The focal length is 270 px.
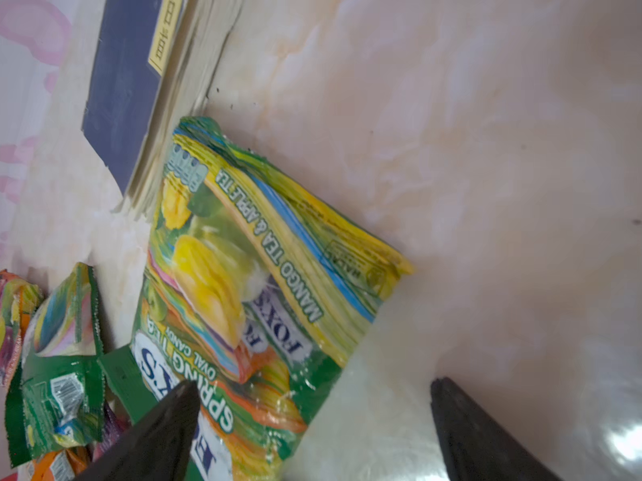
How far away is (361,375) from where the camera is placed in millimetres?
114

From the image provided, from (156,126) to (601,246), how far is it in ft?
0.65

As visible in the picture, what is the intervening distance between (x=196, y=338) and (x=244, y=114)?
10.8cm

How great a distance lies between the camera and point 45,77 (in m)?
0.29

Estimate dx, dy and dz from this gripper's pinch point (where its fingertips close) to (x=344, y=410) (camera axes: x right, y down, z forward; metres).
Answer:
(0.014, 0.019, 0.025)

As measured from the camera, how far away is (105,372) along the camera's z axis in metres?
0.17

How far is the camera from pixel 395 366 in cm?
10.7

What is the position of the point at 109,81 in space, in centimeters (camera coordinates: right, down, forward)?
(-15.0, -10.5, 18.6)

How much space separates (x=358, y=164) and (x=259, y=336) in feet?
0.24

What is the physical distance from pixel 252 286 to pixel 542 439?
0.339 ft

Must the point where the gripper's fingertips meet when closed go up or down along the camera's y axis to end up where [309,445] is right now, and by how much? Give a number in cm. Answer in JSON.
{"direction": "down", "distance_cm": 4.2}

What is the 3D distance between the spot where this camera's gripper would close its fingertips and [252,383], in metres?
0.03

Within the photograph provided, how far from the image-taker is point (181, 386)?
0.286ft

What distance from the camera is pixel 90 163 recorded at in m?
0.23

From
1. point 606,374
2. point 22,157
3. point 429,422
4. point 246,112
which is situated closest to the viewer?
point 606,374

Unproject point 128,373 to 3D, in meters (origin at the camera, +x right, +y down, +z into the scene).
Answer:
(-0.123, 0.080, 0.167)

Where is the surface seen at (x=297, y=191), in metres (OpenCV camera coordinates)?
(-0.009, -0.017, 0.103)

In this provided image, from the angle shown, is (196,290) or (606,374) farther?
(196,290)

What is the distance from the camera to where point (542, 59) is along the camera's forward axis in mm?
81

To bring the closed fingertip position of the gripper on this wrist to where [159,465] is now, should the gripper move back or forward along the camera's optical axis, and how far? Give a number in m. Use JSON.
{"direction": "back", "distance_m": 0.020}

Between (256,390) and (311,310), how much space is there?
0.04 metres

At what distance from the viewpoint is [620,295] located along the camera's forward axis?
75 millimetres

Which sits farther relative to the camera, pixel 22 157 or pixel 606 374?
pixel 22 157

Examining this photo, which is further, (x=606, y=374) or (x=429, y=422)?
(x=429, y=422)

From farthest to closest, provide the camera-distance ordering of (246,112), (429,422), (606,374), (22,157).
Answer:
1. (22,157)
2. (246,112)
3. (429,422)
4. (606,374)

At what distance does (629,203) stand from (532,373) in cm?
5.2

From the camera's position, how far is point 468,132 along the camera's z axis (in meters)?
0.09
